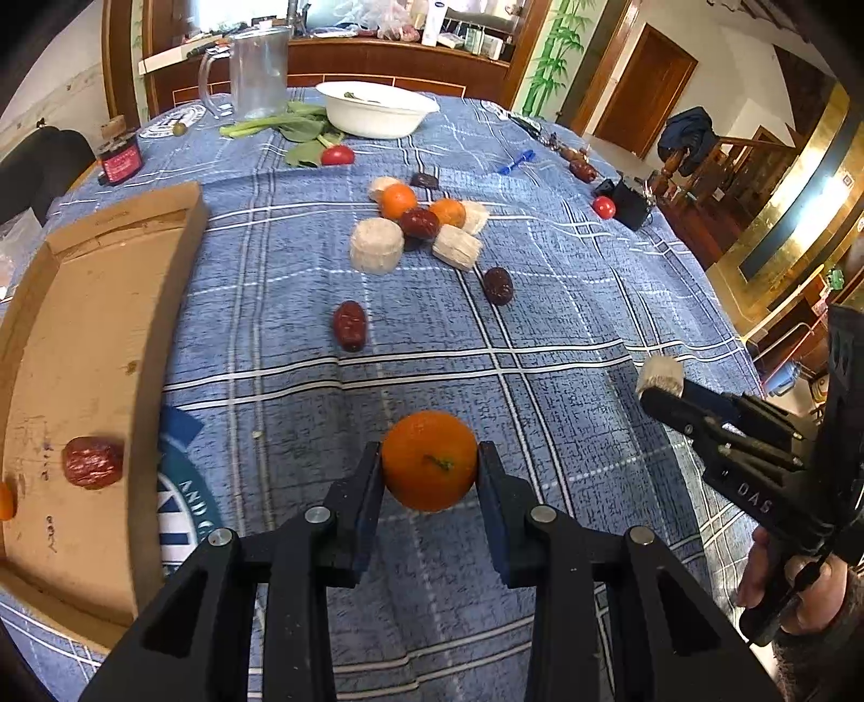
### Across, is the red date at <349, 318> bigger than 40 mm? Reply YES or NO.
NO

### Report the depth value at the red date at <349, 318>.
180 mm

